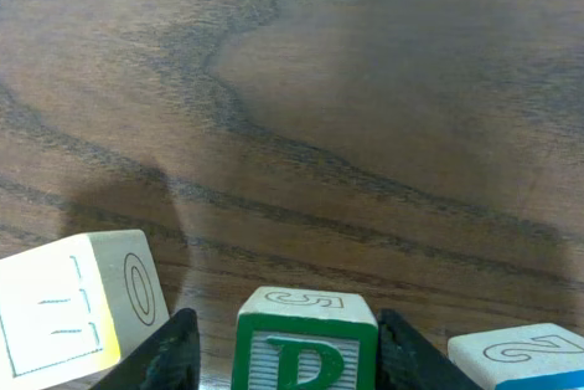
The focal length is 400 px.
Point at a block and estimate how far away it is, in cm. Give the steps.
Position in the image: (71, 303)
Opposite edges: (50, 244), (90, 373)
Size in the image = √((90 − 50)² + (373 − 244)²) = 135 px
Real size ≈ 3.0 cm
Depth = focal length × real size ÷ size in the image = 400 × 3.0 ÷ 135 = 8.9 cm
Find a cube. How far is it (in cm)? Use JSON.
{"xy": [547, 370], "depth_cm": 8.2}
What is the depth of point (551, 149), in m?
0.112
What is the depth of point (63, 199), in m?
0.122
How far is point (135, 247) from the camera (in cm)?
11.0
